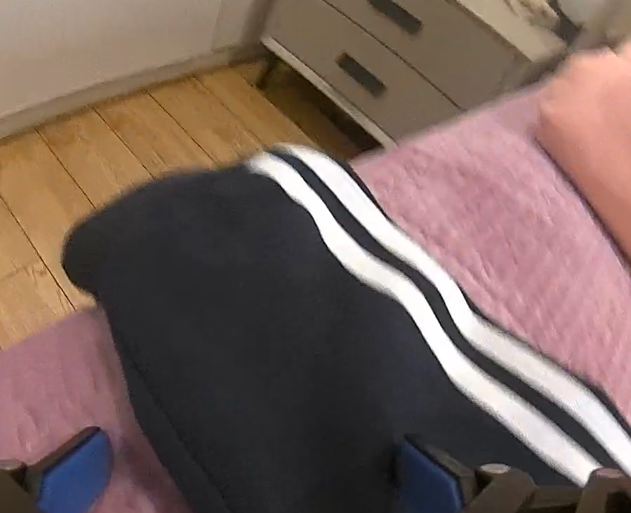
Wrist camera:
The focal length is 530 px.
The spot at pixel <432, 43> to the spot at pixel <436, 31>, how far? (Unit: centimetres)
around 3.1 cm

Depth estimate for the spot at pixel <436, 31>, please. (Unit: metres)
around 0.993 m

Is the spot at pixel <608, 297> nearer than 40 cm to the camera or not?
yes

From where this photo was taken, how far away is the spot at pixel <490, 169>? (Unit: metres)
around 0.265 m

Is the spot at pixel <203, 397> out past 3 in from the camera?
yes

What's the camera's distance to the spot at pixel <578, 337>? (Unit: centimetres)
around 21.7 cm

